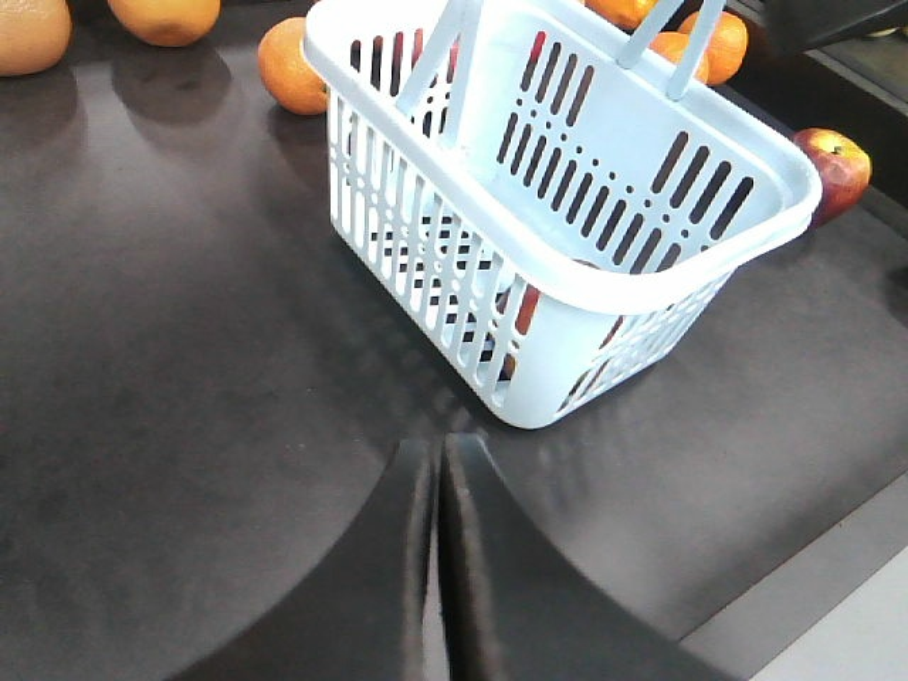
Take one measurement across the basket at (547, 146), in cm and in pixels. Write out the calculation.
Real span: about 24.8 cm
Edges: (359, 257), (699, 57)
Span in the image = sqrt((699 - 359)^2 + (257 - 57)^2) = 394 px
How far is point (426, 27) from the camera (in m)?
0.489
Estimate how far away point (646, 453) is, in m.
0.445
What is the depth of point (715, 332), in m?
0.528
